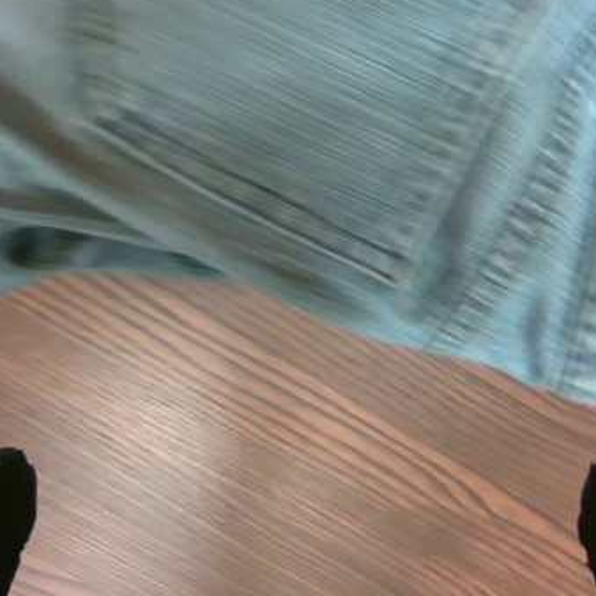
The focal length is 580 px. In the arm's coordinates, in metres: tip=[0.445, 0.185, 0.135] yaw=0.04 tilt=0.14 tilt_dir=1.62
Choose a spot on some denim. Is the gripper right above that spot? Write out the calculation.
Denim: at (489, 151)
Where the gripper would land: (310, 253)
Error right in the image ≈ 0.067 m
Error up in the image ≈ 0.040 m
Image right, in the arm's axes = (cos(yaw), sin(yaw)) = (cos(0.04), sin(0.04)) = (0.999, 0.040)
Image up, in the arm's axes = (-sin(yaw), cos(yaw)) = (-0.040, 0.999)
Move = error right × image right + error up × image up = 0.067 × (0.999, 0.040) + 0.040 × (-0.040, 0.999) = (0.065, 0.043) m
Goal = tip + move = (0.445, 0.185) + (0.065, 0.043) = (0.510, 0.228) m
Length of the move = √(0.065² + 0.043²) = 0.078 m
Lined up (within 0.02 m)? 0.078 ≥ 0.02, so no
